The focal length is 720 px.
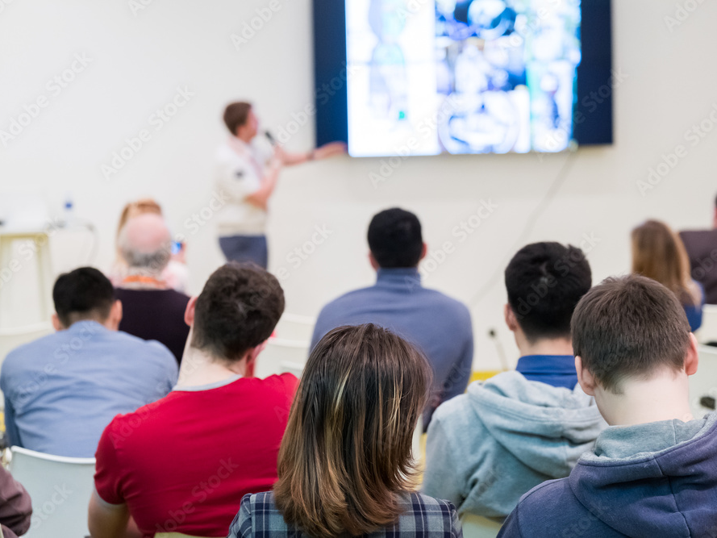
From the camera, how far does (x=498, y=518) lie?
1529 mm

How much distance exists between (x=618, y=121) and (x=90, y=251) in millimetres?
3955

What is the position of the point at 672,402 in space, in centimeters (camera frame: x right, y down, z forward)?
(43, 19, 100)

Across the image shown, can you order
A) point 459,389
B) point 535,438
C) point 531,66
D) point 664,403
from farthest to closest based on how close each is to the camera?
point 531,66
point 459,389
point 535,438
point 664,403

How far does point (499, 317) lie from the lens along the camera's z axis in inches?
209

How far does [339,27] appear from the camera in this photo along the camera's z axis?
5.02 m

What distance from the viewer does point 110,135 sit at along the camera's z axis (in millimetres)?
5288

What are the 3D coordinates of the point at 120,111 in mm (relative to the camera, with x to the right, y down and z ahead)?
(-1727, -1142, 5265)

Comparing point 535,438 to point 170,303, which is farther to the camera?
point 170,303

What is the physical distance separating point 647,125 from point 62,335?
4.32 meters

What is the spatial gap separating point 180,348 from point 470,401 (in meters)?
1.61

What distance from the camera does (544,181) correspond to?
5.19 metres

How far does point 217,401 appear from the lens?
150 centimetres

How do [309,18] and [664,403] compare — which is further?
[309,18]

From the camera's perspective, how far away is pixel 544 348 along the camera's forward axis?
1.65m

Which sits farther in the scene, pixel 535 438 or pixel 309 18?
pixel 309 18

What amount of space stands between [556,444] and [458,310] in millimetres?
1127

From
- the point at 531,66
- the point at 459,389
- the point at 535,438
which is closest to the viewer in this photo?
the point at 535,438

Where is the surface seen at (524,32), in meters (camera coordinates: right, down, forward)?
(1.13, -1.61, 4.93)

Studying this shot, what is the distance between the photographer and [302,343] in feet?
11.1

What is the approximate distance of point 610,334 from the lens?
1046mm

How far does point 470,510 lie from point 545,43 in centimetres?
411

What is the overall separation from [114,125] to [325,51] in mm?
1630
